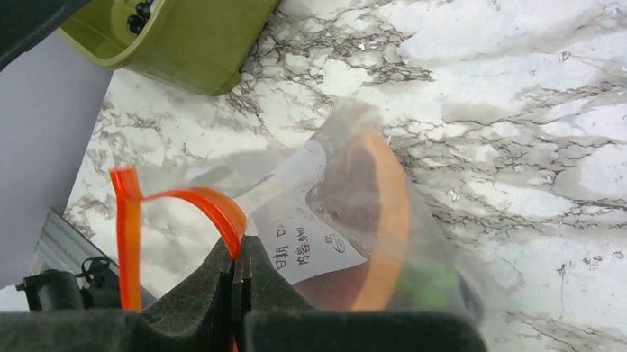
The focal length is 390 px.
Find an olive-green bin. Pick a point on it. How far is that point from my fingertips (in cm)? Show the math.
Where the fingertips would meet: at (239, 242), depth ≈ 14.9 cm
Olive-green bin: at (189, 48), depth ≈ 43.3 cm
Ahead = object depth − fingertip depth = 43.3 − 14.9 = 28.4 cm
Right of the fingertips ≈ -6.9 cm
Down from the fingertips ≈ -18.1 cm
Straight-line distance = √(ahead² + right² + down²) = √(28.4² + (-6.9)² + (-18.1)²) = 34.4 cm
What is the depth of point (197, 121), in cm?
56.3
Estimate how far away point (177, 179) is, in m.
0.568
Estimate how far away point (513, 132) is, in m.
0.337
